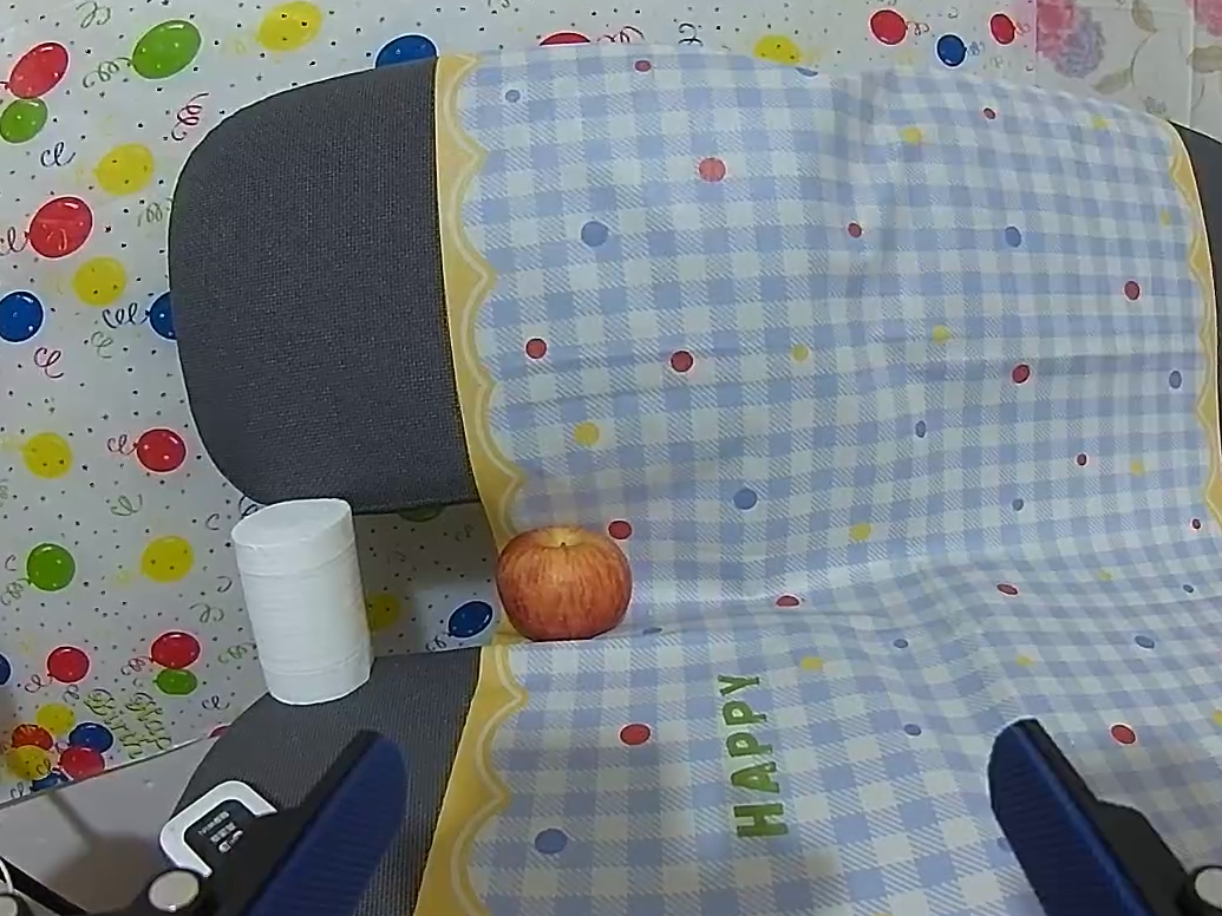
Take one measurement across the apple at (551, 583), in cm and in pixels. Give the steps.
Physical span ≈ 8.1 cm
Opposite edges: (498, 587), (632, 578)
Span in the image = sqrt((632 - 498)^2 + (587 - 578)^2) = 134 px
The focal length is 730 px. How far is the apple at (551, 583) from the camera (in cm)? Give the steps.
Distance = focal length * physical span / span in the image = 730 * 8.1 / 134 = 44.1 cm
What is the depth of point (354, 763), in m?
0.093
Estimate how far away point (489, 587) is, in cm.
66.1
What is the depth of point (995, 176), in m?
0.433
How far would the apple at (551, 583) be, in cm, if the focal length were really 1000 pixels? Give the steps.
Distance = focal length * physical span / span in the image = 1000 * 8.1 / 134 = 60.4 cm
